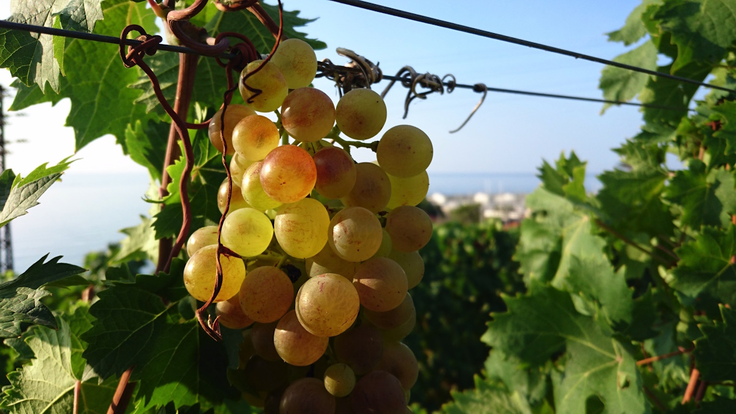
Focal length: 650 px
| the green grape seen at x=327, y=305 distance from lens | 187 millimetres |
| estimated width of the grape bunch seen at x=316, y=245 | 76 millimetres |
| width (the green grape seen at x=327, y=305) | 18 millimetres |
